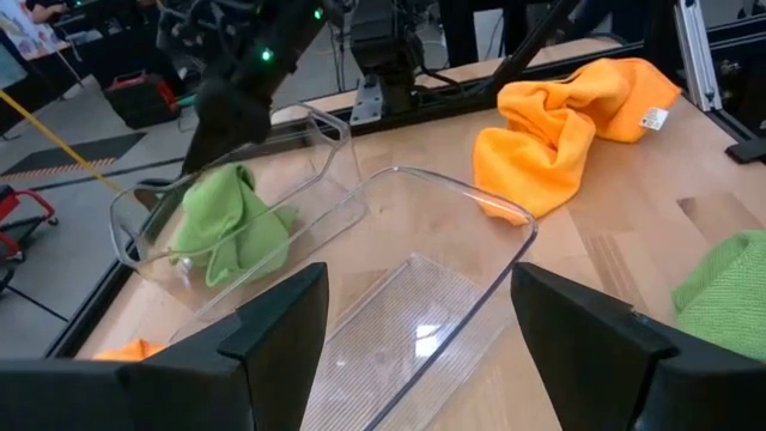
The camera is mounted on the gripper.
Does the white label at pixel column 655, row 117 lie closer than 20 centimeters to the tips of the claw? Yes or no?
no

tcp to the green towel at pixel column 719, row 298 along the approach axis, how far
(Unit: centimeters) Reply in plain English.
To be level with the green towel at pixel column 719, row 298, the gripper must still advance 9.6 centimeters.

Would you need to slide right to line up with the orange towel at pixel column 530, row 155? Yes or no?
yes

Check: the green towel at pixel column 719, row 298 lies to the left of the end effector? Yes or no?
no

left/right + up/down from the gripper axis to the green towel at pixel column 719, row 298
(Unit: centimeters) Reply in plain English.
To line the gripper up with the green towel at pixel column 719, row 298 in its own frame, it should move 18.2 centimeters right and 6.3 centimeters down.

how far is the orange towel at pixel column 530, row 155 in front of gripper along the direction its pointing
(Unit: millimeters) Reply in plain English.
The along-axis distance from the fingertips to the orange towel at pixel column 530, row 155 works out to 313 millimeters.

